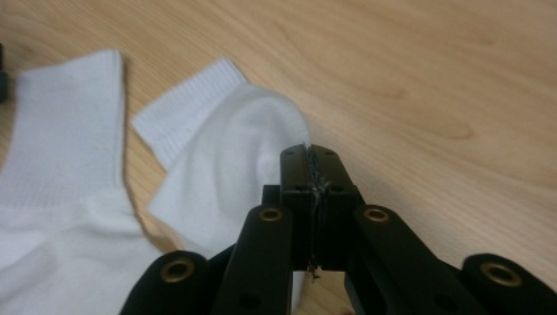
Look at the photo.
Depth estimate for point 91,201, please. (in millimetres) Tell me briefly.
Depth: 157mm.
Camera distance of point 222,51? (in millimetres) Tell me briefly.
Roughly 189mm.
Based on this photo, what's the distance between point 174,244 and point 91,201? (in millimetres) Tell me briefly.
Just about 57mm.
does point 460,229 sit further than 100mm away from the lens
Yep
